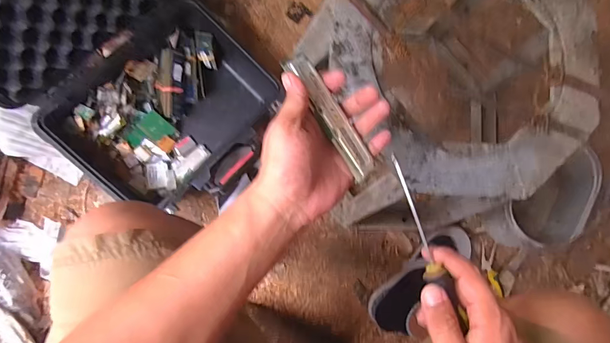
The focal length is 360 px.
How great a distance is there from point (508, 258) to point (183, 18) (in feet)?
2.900

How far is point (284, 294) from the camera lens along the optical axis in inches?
30.93

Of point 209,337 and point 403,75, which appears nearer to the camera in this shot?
point 209,337

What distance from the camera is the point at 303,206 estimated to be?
0.300 meters

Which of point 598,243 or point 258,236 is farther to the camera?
point 598,243

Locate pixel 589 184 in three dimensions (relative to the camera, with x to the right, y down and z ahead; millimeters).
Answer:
(598, 27, 730)

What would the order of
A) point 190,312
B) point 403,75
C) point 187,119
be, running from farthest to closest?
point 403,75 → point 187,119 → point 190,312

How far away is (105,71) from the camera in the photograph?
69.5cm

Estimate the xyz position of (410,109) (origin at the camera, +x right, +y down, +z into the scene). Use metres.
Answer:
(0.252, -0.148, 0.855)

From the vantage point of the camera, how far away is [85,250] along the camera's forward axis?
295 mm

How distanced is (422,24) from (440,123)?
0.230 m

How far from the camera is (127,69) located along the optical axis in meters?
0.723

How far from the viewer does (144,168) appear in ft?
2.416

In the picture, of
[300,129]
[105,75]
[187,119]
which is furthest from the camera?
[187,119]

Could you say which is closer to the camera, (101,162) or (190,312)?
(190,312)

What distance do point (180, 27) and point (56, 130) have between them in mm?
302

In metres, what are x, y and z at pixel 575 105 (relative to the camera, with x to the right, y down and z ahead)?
(0.385, -0.094, 0.499)

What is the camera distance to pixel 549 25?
51.8cm

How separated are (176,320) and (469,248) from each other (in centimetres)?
69.1

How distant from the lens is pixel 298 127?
11.57 inches

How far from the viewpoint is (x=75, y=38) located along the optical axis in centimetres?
62.2

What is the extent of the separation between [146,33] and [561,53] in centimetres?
70.2

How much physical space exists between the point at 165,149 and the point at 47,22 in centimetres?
27.3
